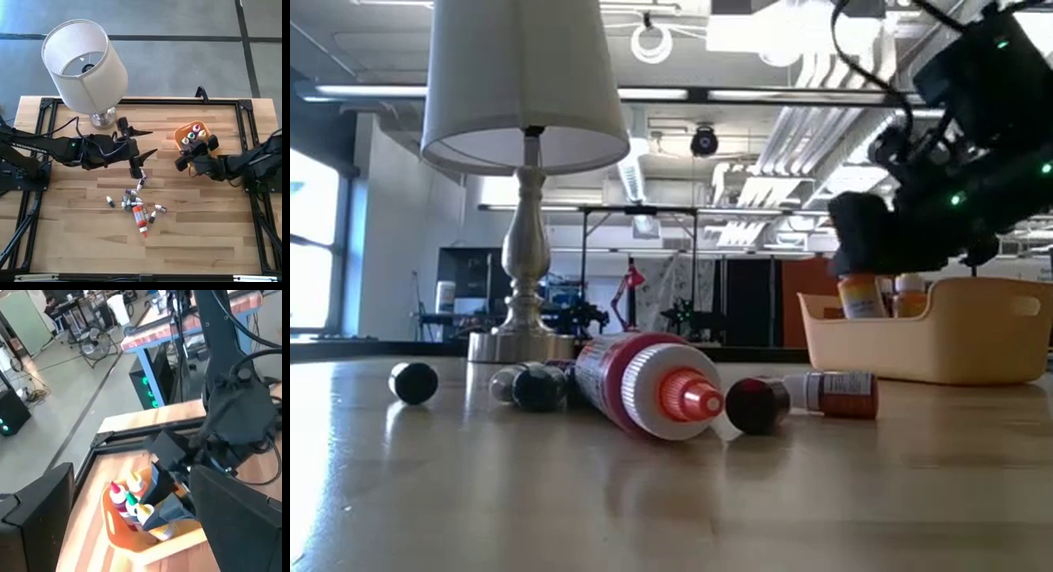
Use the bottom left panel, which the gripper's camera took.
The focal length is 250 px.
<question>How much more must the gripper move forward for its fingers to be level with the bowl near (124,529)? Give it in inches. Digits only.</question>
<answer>9.7</answer>
